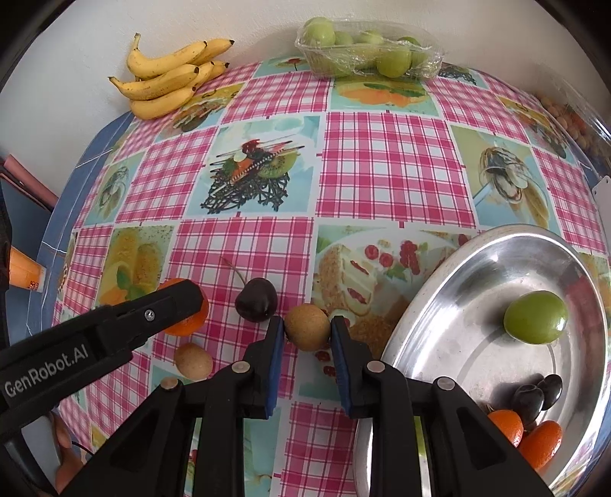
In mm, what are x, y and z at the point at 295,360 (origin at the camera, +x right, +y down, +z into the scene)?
(-6, 61, 137)

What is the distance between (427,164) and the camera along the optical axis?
0.163m

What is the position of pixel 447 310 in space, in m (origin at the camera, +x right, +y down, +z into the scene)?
(0.086, 0.029, 0.121)

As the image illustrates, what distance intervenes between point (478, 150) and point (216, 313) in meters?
0.271

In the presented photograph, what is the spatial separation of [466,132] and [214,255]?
10.32 inches

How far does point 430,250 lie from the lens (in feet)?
0.466

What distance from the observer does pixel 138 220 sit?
0.206m

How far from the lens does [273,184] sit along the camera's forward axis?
184 millimetres

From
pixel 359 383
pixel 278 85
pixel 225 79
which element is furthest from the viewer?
pixel 225 79

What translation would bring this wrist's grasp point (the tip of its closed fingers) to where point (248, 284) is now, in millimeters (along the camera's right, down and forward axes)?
(-36, -23, 12)

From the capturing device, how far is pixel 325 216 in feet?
0.537

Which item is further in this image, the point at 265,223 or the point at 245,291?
the point at 265,223

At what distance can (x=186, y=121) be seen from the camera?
251mm

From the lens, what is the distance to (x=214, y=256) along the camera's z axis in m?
0.171

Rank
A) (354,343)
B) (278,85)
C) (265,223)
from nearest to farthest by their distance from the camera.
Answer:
1. (354,343)
2. (265,223)
3. (278,85)

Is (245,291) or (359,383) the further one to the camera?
(245,291)

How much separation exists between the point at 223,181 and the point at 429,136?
19.5 centimetres

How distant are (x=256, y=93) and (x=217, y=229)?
203 mm

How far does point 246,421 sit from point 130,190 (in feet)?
0.963

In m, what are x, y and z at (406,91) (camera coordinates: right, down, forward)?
(0.117, -0.196, 0.196)

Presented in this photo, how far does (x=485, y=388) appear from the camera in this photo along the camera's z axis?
10.4 centimetres

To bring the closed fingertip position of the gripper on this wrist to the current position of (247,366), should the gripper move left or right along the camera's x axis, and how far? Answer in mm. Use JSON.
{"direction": "left", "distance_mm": 22}

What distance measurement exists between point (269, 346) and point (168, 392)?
4.5 centimetres

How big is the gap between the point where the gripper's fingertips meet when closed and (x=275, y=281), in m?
0.042

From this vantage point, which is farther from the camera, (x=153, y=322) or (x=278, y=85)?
(x=278, y=85)

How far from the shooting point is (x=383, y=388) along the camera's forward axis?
0.213 ft

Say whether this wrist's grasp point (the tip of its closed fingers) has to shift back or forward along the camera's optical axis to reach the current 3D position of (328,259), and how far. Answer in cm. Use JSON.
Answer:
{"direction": "forward", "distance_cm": 2.4}
